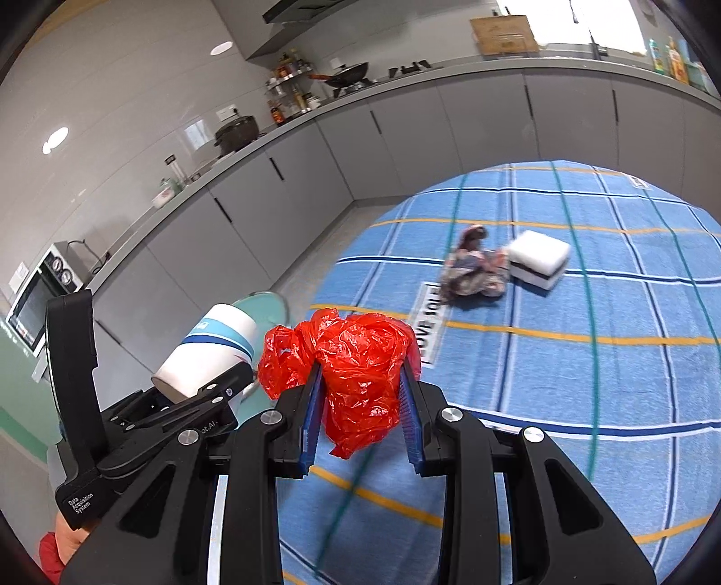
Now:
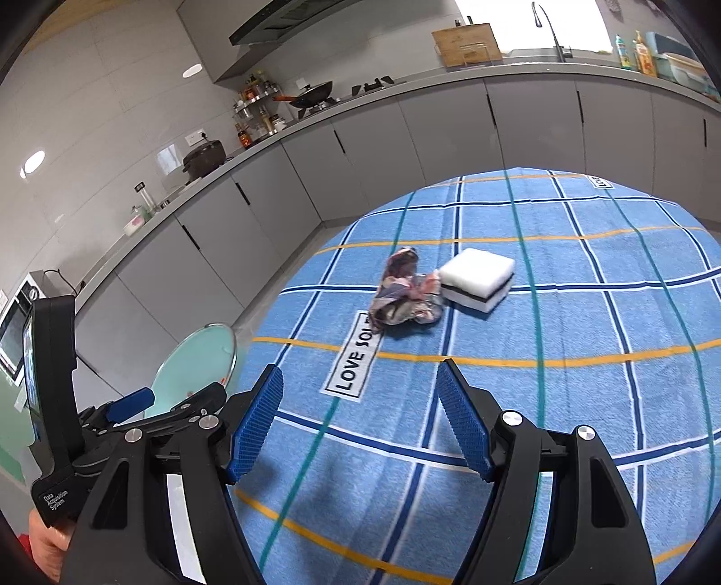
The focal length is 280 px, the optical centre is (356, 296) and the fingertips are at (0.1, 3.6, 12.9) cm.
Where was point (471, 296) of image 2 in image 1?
[534, 274]
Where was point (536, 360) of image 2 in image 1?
[590, 336]
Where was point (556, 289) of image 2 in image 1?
[604, 275]
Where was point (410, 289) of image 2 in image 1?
[484, 261]
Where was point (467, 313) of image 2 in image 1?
[529, 290]
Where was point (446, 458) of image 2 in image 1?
[519, 421]
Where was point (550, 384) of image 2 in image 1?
[603, 358]
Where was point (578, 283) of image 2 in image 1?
[622, 272]
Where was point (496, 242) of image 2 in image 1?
[548, 227]
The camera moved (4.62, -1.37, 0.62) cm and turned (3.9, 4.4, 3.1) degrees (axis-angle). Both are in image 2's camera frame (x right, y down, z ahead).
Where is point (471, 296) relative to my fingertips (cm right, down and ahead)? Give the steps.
In image 1: (534, 274)
Lens distortion: too large to triangulate
Estimated depth ≈ 21.8 cm
Right of the camera ≈ 9.5 cm
Down from the camera ≈ 0.0 cm
From the fingertips = (right, down, depth) − fingertips = (9.5, 0.0, 21.8) − (0.1, 3.6, 12.9) = (9.4, -3.6, 8.9) cm
Between the fingers? no
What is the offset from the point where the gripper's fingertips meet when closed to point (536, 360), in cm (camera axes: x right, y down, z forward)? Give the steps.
In image 1: (590, 336)
Lens distortion: too large to triangulate
Estimated depth ≈ 17.3 cm
Right of the camera ≈ 13.5 cm
Down from the camera ≈ 4.8 cm
From the fingertips = (right, down, depth) − fingertips = (13.5, 4.8, 17.3) − (0.1, 3.6, 12.9) = (13.4, 1.2, 4.4) cm
Between the fingers? no
